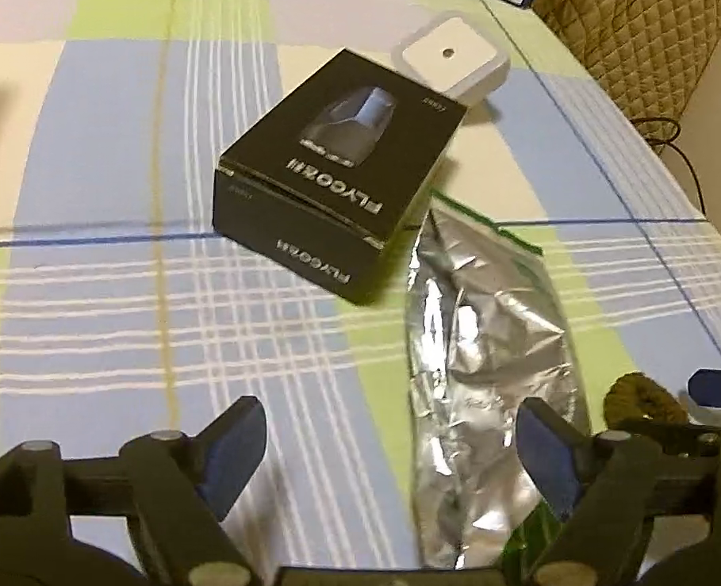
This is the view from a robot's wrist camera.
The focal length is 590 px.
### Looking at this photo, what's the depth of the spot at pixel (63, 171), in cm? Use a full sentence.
The range from the camera to the spot at pixel (63, 171) is 26.6 cm.

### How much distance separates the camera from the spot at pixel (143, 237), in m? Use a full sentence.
The spot at pixel (143, 237) appears at a camera distance of 0.256 m.

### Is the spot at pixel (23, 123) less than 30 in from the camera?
yes

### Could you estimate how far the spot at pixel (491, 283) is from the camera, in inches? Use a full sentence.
The estimated depth of the spot at pixel (491, 283) from the camera is 9.5 in.

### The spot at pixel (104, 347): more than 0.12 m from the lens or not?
yes

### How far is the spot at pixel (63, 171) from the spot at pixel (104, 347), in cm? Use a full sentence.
The estimated distance from the spot at pixel (104, 347) to the spot at pixel (63, 171) is 10.6 cm.

